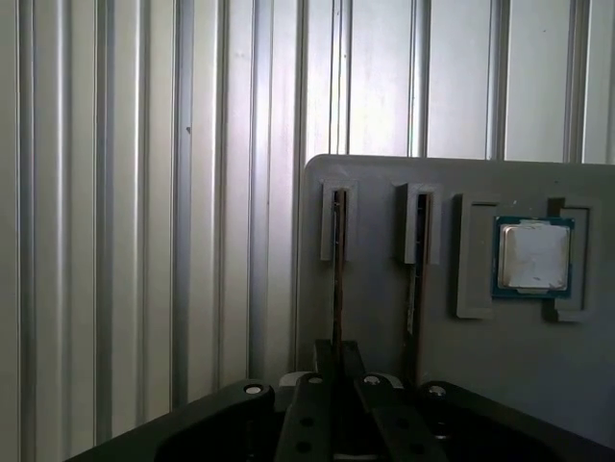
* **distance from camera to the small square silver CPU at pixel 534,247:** 17 cm
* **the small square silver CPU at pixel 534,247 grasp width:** 3 cm
